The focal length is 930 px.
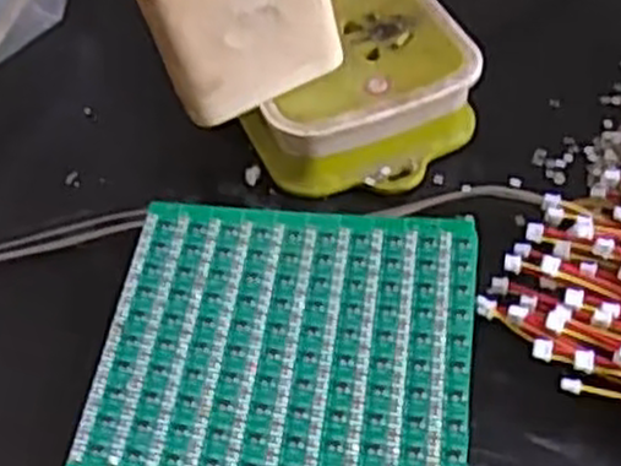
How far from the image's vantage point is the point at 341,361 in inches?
9.91

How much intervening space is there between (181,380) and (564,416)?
0.105 meters

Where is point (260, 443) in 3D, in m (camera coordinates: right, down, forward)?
(-0.013, 0.054, 0.238)

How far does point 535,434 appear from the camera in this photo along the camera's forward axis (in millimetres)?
257

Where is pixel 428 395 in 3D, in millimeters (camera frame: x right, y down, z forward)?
(30, 42, 243)

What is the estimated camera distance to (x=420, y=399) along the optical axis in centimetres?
24.2

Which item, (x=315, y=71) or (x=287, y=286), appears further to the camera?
(x=315, y=71)

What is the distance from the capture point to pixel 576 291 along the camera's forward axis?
0.881ft

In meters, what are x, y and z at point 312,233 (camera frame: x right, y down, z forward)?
(0.001, 0.000, 0.281)

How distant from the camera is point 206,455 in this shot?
23.6 centimetres

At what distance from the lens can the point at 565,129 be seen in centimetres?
32.8

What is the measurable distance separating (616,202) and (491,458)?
3.61 inches

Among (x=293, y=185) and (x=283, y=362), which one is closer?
(x=283, y=362)

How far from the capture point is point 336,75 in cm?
30.6

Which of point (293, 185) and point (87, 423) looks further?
point (293, 185)

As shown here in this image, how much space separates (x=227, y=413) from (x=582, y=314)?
102 mm

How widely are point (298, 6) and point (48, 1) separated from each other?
12.6cm

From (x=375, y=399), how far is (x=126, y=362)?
6.8 cm

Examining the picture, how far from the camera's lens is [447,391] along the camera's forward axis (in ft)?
0.798

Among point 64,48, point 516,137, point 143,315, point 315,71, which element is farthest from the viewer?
point 64,48

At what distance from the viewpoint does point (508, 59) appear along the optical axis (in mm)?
352

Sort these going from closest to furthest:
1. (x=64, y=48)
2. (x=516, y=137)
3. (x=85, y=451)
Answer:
(x=85, y=451)
(x=516, y=137)
(x=64, y=48)
